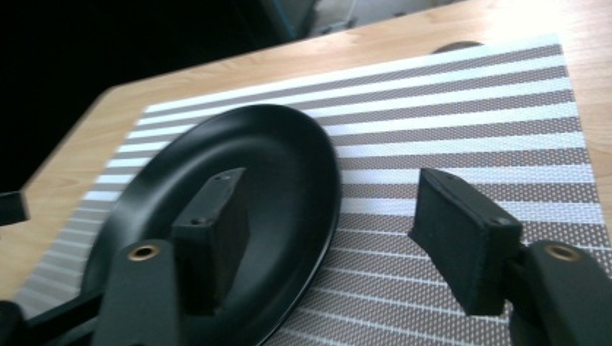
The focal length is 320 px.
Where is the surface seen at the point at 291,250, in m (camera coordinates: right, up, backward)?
(-0.009, -0.049, -0.203)

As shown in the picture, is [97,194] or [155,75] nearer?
[97,194]

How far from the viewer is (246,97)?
1.133 ft

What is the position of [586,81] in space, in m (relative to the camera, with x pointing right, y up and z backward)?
(0.170, 0.056, -0.191)

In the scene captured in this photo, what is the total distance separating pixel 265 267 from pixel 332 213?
63 millimetres

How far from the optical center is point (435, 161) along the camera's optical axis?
20.2 cm

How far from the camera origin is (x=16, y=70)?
949mm

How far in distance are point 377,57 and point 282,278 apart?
0.211m

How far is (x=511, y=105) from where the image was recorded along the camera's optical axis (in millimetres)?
202

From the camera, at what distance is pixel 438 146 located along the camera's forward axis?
20.7cm

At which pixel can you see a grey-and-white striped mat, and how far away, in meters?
(471, 129), 0.205 meters

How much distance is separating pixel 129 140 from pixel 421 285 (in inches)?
15.02

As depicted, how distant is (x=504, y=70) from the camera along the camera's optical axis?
0.220 metres

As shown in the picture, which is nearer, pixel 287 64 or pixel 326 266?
pixel 326 266

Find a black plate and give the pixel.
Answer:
(276, 159)

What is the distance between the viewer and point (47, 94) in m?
1.011

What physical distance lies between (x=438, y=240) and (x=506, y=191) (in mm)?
111

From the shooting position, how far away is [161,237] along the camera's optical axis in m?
0.258

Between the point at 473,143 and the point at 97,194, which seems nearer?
the point at 473,143
